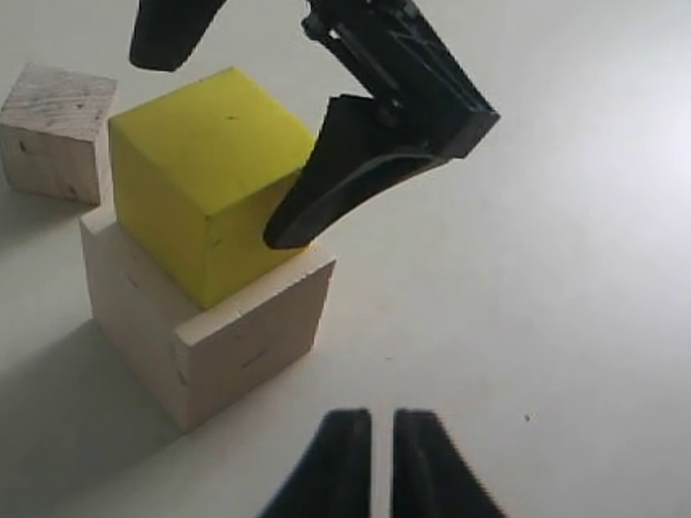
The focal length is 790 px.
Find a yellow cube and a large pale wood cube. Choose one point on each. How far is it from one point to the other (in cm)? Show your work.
Yellow cube: at (207, 156), depth: about 29.5 cm
Large pale wood cube: at (196, 356), depth: about 32.3 cm
Gap in the image plane: about 7.9 cm
Depth gap = 32.3 - 29.5 = 2.8 cm
Total distance = sqrt(gap in the image plane^2 + depth gap^2) = sqrt(7.9^2 + 2.8^2) = 8.4 cm
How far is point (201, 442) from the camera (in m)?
0.37
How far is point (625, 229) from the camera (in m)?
0.52
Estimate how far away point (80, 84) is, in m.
0.43
